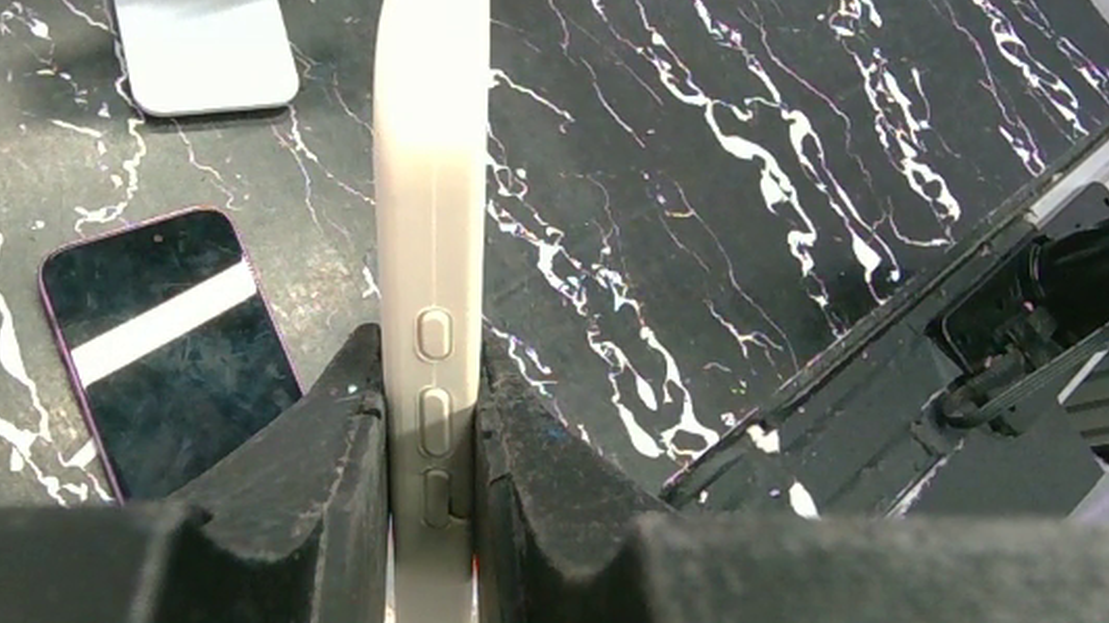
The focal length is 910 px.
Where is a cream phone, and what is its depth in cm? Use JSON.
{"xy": [428, 148], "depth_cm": 9.2}
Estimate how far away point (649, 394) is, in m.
0.39
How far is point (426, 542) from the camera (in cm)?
11.5
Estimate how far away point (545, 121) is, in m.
0.42
